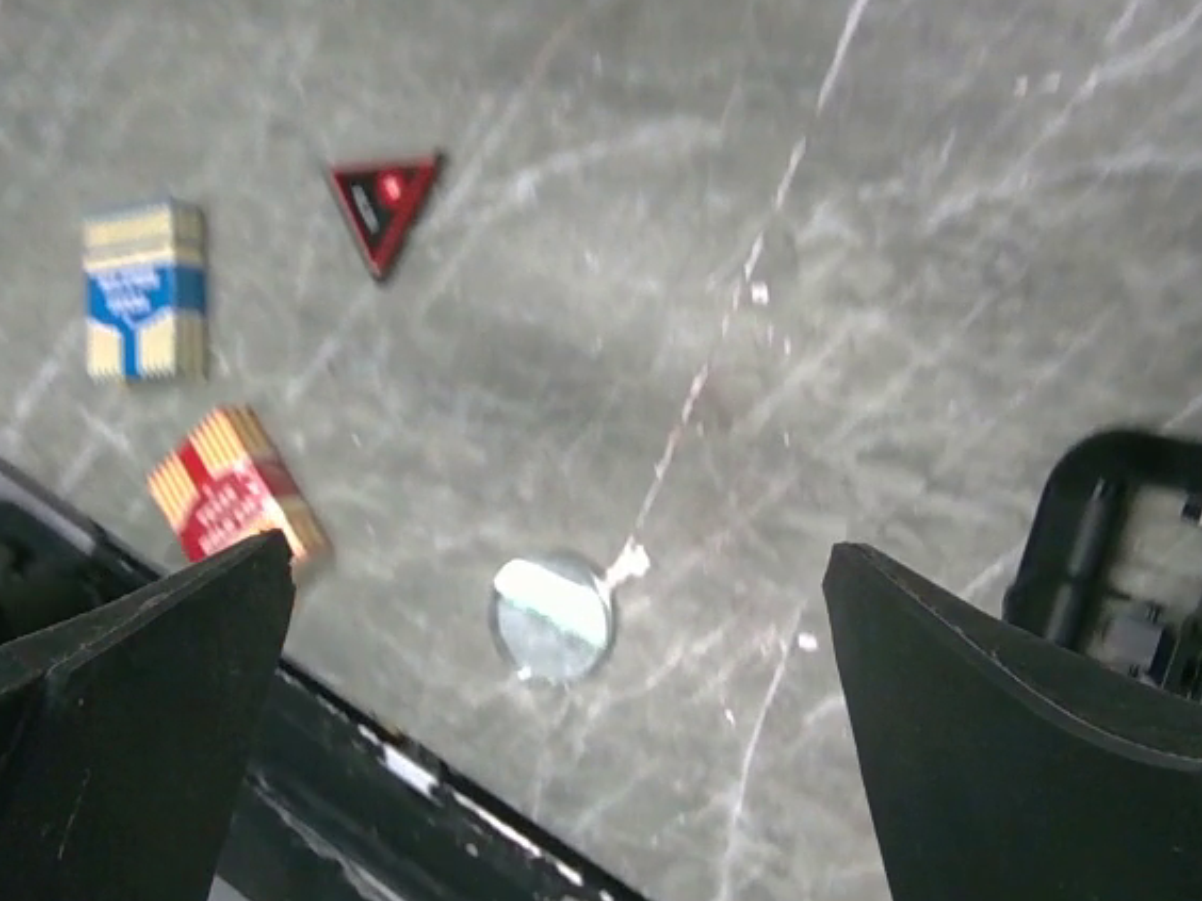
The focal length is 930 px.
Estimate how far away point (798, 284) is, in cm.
37.4
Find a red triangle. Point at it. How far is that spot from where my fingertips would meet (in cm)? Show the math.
Where the fingertips would meet: pixel (554, 555), depth ≈ 14.9 cm
Red triangle: pixel (382, 188), depth ≈ 44.3 cm
Ahead = object depth - fingertip depth = 44.3 - 14.9 = 29.4 cm
Right of the fingertips ≈ -9.4 cm
Down from the fingertips ≈ -13.9 cm
Distance = √(ahead² + right² + down²) = √(29.4² + (-9.4)² + (-13.9)²) = 33.9 cm
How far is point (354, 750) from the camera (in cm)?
45.7
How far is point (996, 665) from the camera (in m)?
0.091
